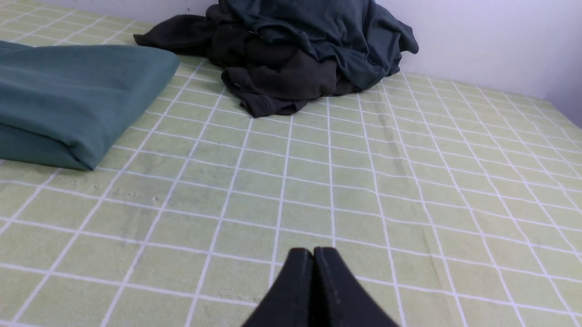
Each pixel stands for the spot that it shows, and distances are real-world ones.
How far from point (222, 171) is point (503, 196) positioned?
0.303 metres

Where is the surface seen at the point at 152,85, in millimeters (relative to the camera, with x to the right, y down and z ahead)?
(-163, -95, 458)

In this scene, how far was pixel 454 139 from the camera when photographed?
553 millimetres

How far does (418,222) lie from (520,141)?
0.974 feet

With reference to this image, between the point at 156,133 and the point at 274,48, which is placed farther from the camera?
the point at 274,48

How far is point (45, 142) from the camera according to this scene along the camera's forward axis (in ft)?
1.112

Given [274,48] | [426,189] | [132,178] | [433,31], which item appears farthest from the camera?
[433,31]

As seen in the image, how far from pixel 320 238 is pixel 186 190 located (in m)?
0.125

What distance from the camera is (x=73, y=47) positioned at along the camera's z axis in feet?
1.544

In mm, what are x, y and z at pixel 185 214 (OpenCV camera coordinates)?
(-94, 35, 339)

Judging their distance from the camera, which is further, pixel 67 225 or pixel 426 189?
pixel 426 189

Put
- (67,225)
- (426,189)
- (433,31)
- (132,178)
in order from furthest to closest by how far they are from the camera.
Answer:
(433,31), (426,189), (132,178), (67,225)

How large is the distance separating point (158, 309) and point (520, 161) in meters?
0.471

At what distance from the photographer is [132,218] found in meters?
0.324

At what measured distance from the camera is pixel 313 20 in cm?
55.2

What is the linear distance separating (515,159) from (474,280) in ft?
0.870

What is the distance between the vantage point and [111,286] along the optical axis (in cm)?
27.2

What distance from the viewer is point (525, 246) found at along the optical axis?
388 mm

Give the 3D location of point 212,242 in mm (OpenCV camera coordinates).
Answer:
(-68, 55, 320)

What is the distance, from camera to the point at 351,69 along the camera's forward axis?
577mm

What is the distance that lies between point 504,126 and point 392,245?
1.227 ft

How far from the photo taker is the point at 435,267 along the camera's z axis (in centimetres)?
34.2

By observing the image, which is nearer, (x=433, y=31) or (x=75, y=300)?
(x=75, y=300)
